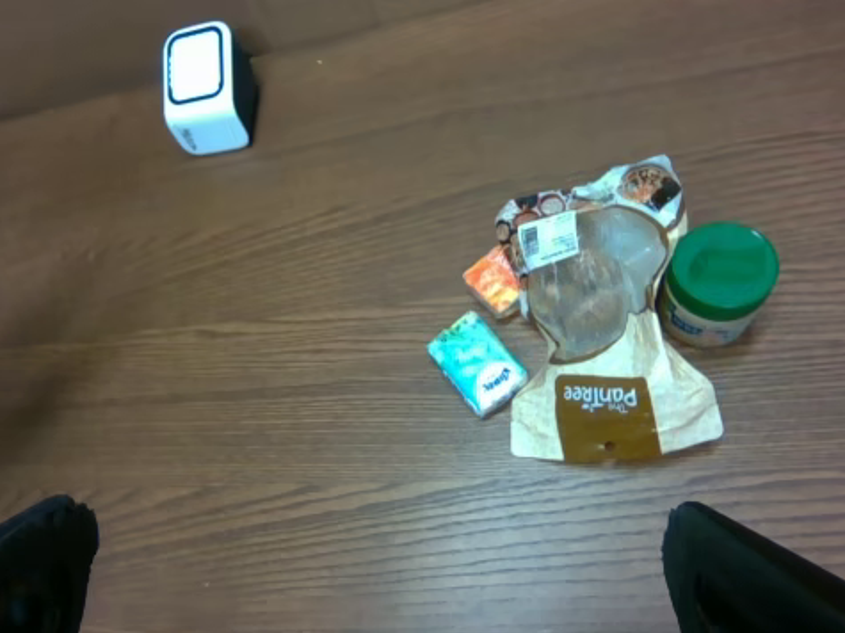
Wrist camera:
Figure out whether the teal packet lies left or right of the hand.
right
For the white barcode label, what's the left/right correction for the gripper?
11.9 cm to the right
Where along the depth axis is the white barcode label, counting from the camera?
~44.7 cm
